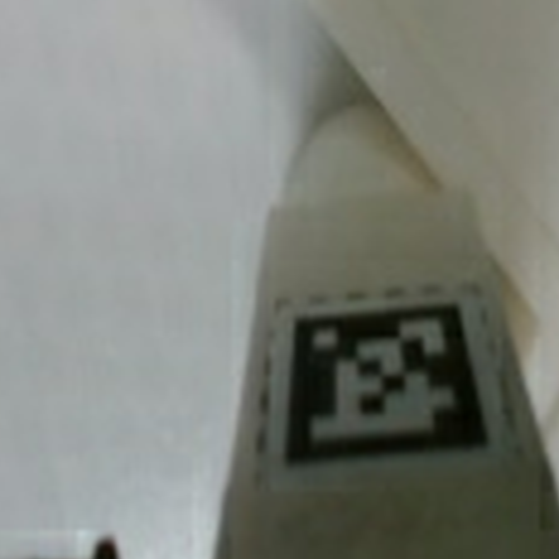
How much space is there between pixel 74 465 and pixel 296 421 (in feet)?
0.28

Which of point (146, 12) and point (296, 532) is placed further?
point (146, 12)

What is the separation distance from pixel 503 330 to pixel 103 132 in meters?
0.08

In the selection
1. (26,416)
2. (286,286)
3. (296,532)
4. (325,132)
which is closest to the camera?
(296,532)

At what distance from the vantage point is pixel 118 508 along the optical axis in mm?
158

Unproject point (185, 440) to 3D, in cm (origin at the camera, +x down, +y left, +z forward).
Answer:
(1.8, 1.8, 15.3)

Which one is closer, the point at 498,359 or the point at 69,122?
the point at 498,359

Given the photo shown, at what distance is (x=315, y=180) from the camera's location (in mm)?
127

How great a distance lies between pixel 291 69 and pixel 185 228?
26 mm

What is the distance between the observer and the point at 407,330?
0.297 ft

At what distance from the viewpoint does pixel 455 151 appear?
10.9cm

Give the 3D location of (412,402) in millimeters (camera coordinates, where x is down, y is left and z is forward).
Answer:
(7, -14, 81)

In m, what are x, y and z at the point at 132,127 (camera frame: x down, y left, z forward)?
(-0.016, 0.027, 0.141)

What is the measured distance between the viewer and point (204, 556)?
6.24 inches

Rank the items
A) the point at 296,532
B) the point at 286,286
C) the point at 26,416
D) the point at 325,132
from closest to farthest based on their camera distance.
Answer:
the point at 296,532 < the point at 286,286 < the point at 325,132 < the point at 26,416

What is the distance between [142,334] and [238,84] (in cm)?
3.4

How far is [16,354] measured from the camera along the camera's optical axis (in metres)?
0.15

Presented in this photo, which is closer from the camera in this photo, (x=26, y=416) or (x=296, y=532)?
(x=296, y=532)

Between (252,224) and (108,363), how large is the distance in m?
0.03

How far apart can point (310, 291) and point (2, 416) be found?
0.271 ft

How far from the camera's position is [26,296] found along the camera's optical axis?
150mm

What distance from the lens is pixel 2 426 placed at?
15.6 centimetres

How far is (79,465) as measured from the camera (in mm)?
157
